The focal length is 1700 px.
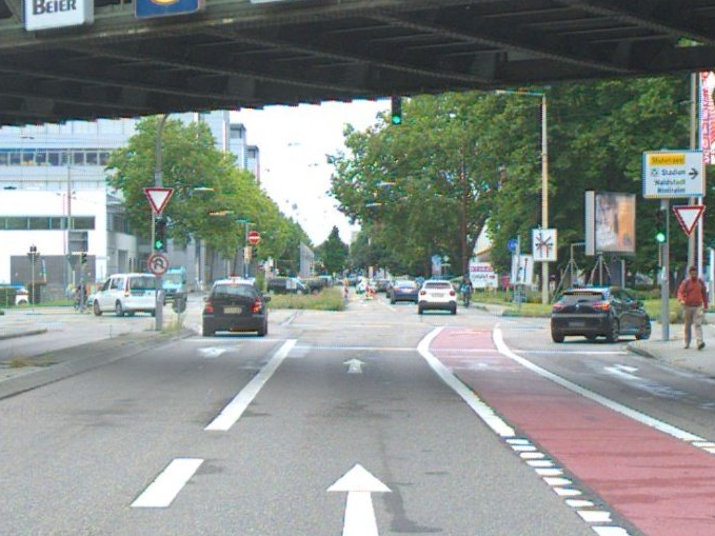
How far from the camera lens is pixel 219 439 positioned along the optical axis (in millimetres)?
16716

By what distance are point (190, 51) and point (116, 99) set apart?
7498 millimetres

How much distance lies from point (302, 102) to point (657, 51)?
7961 mm

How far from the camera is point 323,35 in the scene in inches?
1087

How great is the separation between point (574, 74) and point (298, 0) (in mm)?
9580

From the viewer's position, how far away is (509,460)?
50.3ft

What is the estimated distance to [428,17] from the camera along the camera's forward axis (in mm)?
25034

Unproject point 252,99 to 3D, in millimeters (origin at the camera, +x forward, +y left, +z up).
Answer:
(35696, 2209, 3369)

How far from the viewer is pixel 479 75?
3203cm

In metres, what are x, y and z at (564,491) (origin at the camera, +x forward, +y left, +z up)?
(12.90, -1.58, -1.62)

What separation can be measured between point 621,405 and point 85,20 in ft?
32.1

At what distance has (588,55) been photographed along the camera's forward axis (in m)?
29.5

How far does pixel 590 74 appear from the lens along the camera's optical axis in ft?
103

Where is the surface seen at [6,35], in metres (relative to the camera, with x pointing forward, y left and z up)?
(27.09, 5.55, 3.52)

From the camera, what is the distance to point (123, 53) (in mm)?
28160

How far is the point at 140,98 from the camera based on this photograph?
122ft
